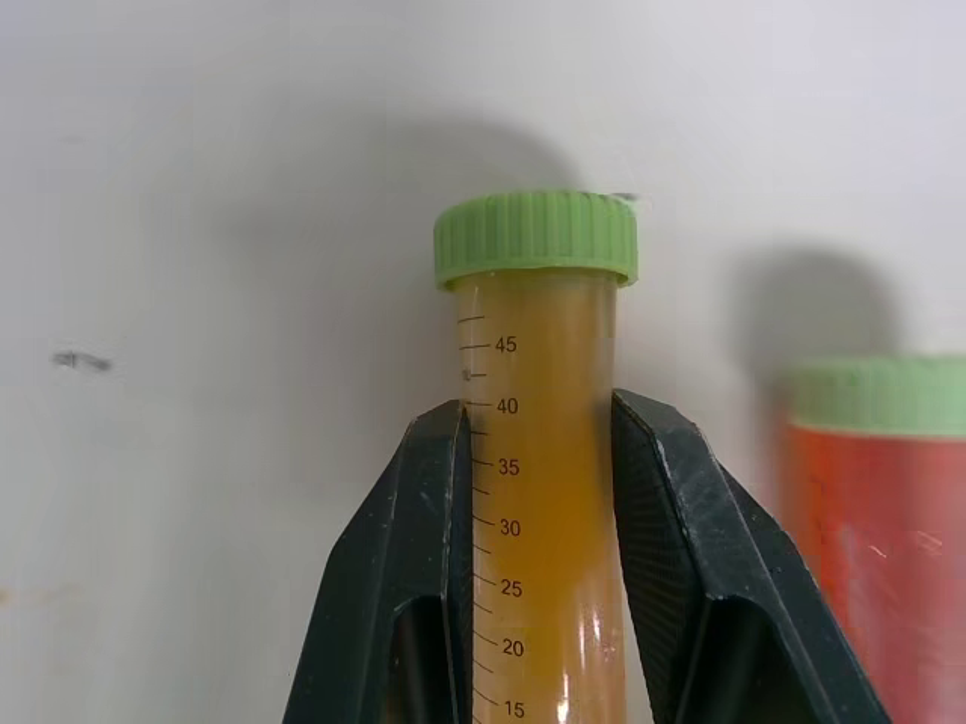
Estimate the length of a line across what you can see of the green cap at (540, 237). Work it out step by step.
True size ≈ 3.1 cm
Edge pixels: (435, 239), (635, 236)
Size in pixels = √((635 - 435)² + (239 - 236)²) = 200 px
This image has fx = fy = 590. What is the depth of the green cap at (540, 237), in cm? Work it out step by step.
Depth = focal length · true size / size in pixels = 590 · 3.1 / 200 = 9.1 cm
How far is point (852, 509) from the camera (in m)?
0.096
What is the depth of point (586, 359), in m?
0.090
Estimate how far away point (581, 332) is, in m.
0.089
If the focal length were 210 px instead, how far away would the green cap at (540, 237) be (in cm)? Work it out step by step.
Depth = focal length · true size / size in pixels = 210 · 3.1 / 200 = 3.3 cm
